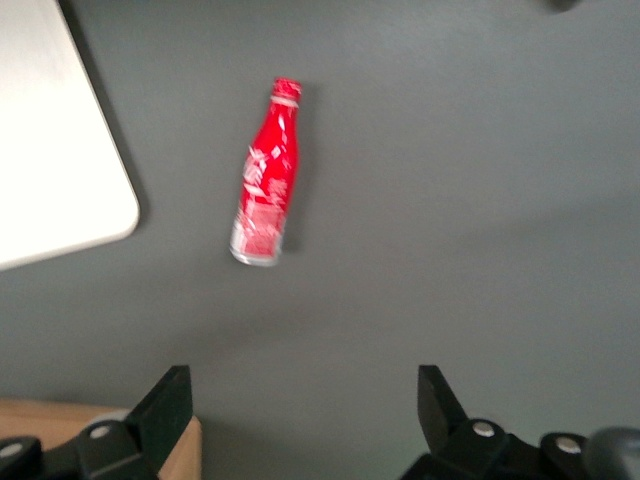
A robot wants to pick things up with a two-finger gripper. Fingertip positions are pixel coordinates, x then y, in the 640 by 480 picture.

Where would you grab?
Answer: [[238, 167], [304, 182]]

